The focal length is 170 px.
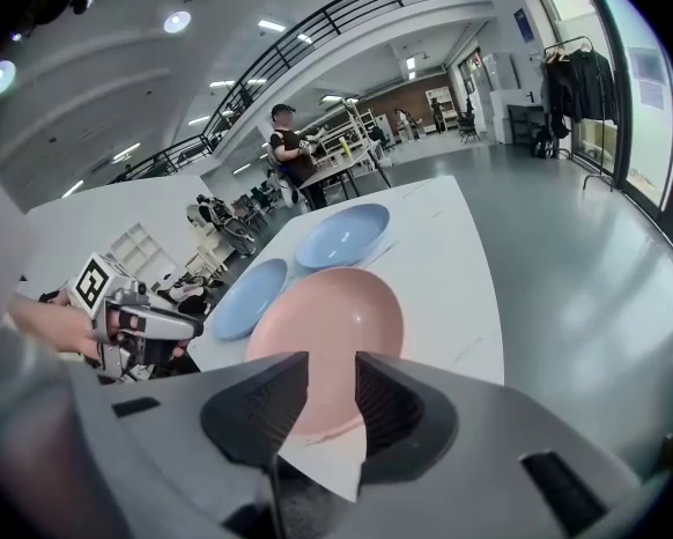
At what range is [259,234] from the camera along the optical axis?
4.17 metres

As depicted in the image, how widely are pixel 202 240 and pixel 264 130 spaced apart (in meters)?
3.10

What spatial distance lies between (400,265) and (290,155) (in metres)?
1.90

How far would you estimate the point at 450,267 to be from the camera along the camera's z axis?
0.24 metres

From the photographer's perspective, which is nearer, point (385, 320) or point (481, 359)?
point (481, 359)

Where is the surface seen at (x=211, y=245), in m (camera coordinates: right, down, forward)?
(-2.524, -0.479, 3.043)

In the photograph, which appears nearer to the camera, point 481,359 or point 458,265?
point 481,359

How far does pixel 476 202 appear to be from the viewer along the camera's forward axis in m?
1.45

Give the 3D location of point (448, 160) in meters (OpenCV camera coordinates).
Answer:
(1.989, -1.930, 2.512)

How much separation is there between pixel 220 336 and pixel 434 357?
0.41 meters

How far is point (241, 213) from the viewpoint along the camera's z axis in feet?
13.63

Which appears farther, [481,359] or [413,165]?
[413,165]

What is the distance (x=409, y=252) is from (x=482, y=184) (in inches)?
89.00

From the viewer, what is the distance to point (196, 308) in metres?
2.26

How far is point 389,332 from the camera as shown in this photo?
201 mm

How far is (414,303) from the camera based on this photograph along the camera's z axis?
0.23m

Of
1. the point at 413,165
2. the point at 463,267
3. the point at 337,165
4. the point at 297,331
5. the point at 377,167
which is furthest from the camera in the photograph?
the point at 413,165

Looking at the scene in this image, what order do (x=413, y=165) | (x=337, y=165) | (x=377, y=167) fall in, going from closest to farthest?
(x=337, y=165) → (x=377, y=167) → (x=413, y=165)

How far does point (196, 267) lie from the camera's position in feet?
9.27

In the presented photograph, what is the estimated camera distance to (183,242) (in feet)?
9.09

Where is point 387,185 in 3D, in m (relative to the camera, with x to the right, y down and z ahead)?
(0.844, -1.366, 2.641)

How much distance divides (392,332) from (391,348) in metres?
0.02

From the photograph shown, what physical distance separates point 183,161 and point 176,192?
254.8 cm
